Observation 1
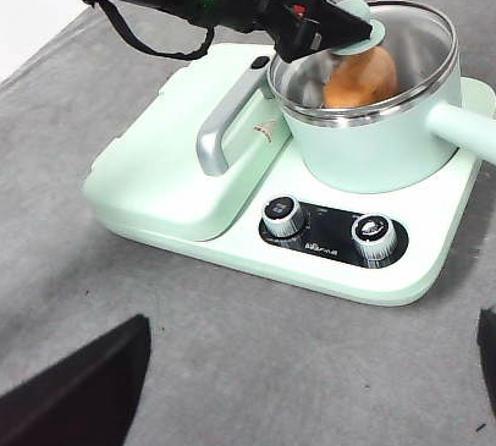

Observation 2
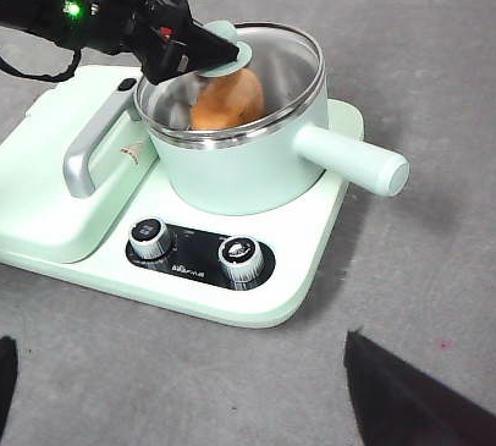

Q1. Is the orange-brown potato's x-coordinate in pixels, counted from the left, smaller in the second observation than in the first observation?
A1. yes

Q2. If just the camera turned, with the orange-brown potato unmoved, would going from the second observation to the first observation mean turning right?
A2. no

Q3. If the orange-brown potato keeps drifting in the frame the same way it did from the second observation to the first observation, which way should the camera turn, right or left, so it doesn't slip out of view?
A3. right

